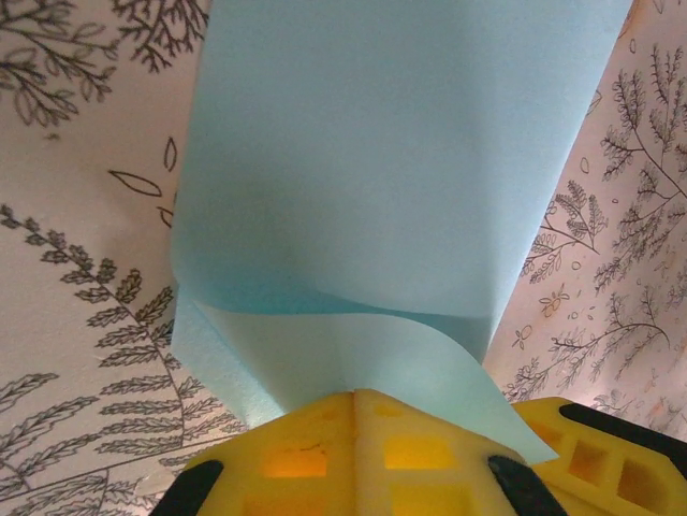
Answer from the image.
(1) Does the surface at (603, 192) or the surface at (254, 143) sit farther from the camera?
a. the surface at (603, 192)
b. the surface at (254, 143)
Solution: a
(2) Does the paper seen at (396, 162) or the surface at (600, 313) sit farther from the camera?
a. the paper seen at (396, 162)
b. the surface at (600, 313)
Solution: b
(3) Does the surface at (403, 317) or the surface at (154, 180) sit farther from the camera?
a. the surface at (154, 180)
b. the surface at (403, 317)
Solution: b
